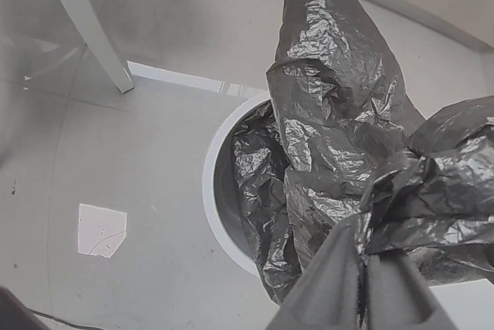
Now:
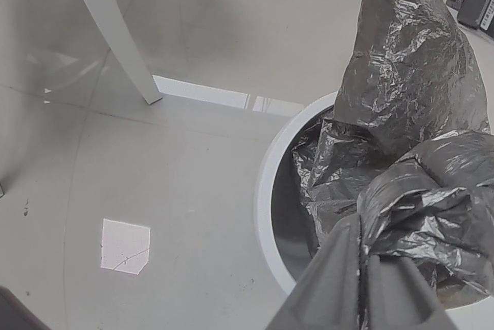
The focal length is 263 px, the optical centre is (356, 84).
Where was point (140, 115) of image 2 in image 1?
[115, 102]
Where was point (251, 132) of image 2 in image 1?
[213, 118]
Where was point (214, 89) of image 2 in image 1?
[181, 79]
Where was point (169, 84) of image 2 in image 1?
[145, 69]
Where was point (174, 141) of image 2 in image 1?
[144, 125]
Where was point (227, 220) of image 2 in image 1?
[190, 195]
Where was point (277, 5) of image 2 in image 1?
[242, 1]
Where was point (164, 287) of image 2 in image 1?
[135, 254]
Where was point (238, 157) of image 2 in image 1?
[201, 140]
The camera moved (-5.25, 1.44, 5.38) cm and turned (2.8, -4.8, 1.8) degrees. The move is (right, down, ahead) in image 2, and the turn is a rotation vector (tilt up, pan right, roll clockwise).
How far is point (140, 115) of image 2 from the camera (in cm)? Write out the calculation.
Match in image 1: (115, 102)
Lens distortion: too large to triangulate
Depth by eye ≈ 35.3 cm
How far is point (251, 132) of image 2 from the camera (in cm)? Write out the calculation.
Match in image 1: (213, 118)
Lens distortion: too large to triangulate
Depth by eye ≈ 43.4 cm
